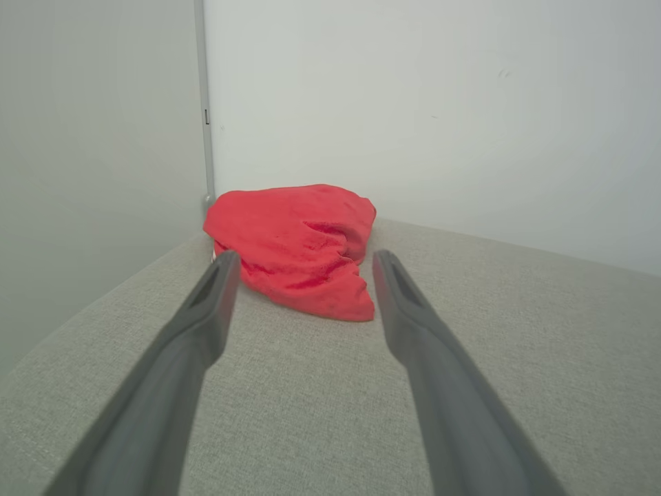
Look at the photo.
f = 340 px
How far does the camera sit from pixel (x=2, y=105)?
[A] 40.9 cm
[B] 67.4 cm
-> [A] 40.9 cm
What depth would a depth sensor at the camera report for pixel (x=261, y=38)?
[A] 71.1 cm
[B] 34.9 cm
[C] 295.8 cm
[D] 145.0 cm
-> [A] 71.1 cm
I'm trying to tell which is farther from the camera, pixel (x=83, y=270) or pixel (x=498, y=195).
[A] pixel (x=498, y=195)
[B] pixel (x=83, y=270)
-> [A] pixel (x=498, y=195)
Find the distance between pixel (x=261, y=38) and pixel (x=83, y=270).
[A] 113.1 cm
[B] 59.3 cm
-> [B] 59.3 cm
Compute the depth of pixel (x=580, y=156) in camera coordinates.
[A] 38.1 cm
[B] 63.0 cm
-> [B] 63.0 cm
